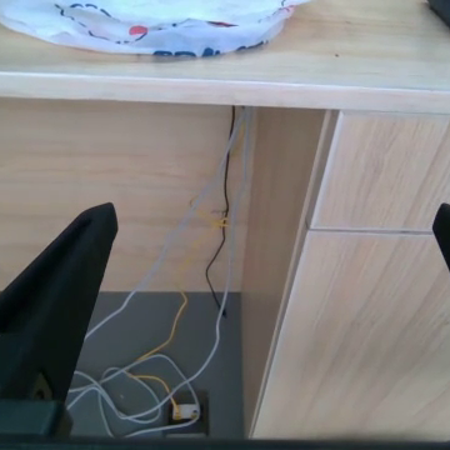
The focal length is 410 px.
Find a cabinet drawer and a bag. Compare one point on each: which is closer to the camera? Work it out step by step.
Cabinet drawer: pixel (411, 163), depth ≈ 34.3 cm
Bag: pixel (150, 26), depth ≈ 28.9 cm
Depths: 28.9 < 34.3
Closer: bag
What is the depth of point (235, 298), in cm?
122.9
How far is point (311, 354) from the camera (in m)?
0.572
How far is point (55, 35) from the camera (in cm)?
29.0
